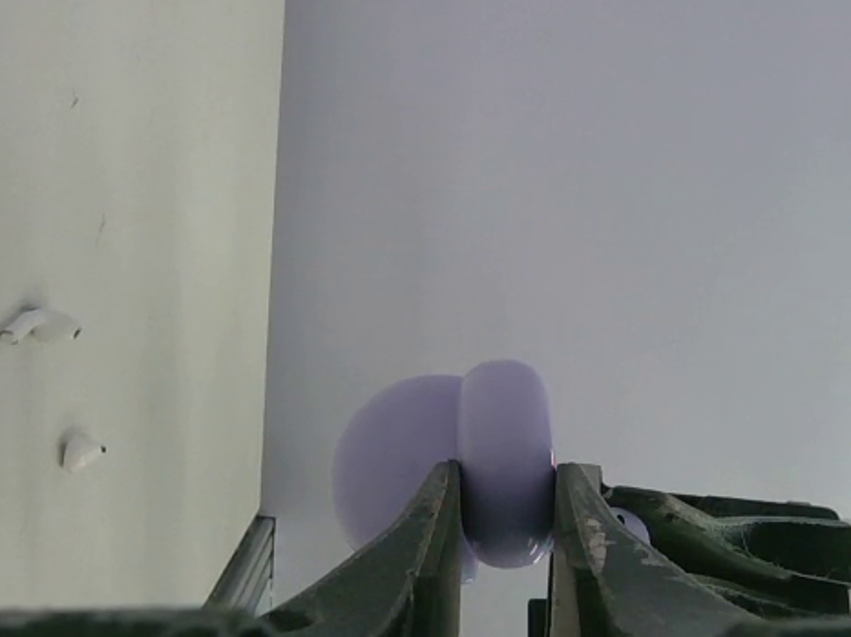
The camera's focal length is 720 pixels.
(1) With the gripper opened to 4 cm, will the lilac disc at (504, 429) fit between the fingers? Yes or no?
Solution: Yes
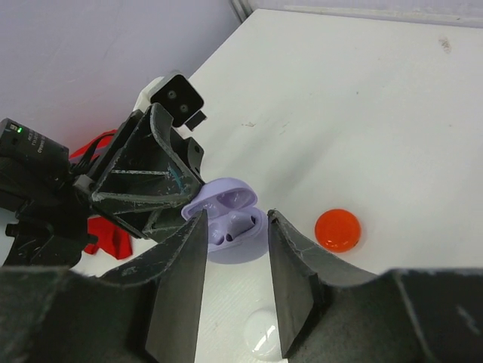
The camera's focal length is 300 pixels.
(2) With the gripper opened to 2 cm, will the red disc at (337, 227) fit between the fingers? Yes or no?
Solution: No
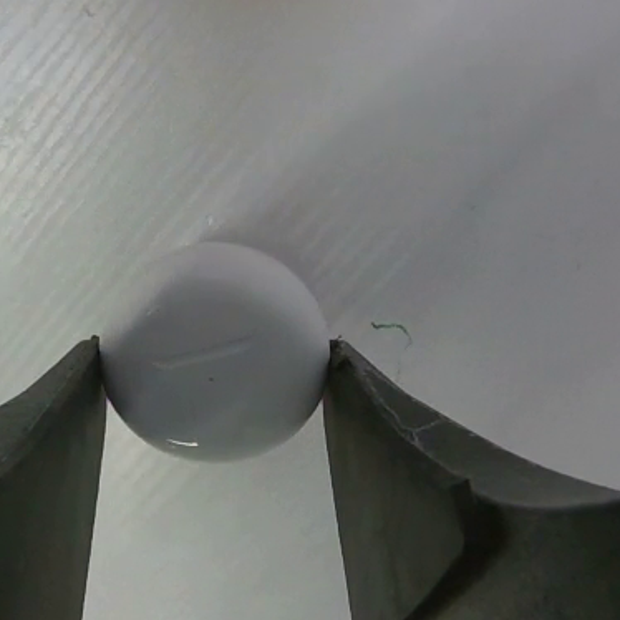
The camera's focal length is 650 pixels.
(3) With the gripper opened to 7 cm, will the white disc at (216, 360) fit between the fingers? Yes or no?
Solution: Yes
